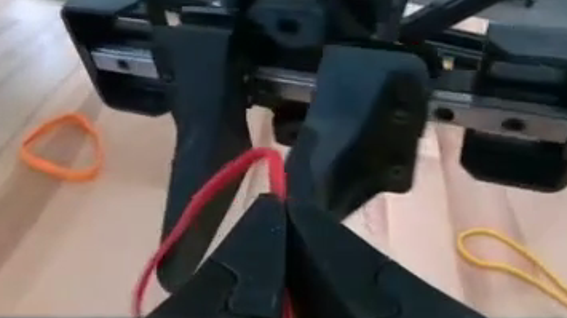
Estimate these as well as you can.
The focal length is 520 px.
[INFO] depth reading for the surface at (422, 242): 334 millimeters
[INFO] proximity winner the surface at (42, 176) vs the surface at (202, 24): The surface at (202, 24)
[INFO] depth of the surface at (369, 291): 68 millimeters
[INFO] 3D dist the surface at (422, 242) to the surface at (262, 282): 281 millimeters
